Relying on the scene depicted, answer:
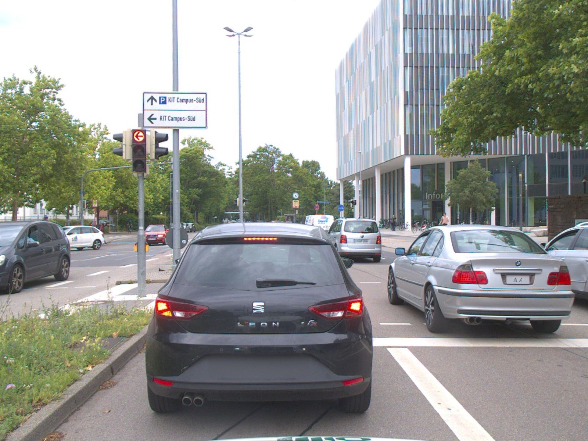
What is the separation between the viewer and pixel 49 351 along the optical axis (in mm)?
5851

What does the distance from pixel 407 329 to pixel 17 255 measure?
961 centimetres

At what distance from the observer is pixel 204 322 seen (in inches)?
160

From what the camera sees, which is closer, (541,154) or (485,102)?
(485,102)

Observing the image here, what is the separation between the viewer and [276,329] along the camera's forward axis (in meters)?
4.03

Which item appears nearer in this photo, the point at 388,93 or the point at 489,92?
the point at 489,92

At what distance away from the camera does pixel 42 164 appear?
41.4 m

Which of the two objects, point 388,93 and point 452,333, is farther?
point 388,93

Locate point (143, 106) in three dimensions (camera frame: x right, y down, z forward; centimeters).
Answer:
(-405, -293, 1589)

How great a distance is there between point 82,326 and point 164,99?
987cm

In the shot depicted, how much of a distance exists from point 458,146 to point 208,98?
10.3 metres

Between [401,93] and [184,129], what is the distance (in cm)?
5367

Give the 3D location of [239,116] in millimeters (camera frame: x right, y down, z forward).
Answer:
(-3875, -7052, 42282)

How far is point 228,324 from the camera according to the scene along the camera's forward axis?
4.05 metres

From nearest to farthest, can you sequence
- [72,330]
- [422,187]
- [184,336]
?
1. [184,336]
2. [72,330]
3. [422,187]

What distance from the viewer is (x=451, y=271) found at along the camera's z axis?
7446 mm

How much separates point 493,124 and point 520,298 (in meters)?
15.4

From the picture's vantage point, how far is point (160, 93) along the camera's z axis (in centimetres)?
1596

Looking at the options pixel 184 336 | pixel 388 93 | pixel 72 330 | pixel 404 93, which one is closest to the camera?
pixel 184 336

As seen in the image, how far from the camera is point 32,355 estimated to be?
5.52 meters

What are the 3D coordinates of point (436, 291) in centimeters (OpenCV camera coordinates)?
(194, 93, 810)

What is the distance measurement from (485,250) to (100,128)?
234ft

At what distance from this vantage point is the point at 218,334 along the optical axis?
156 inches
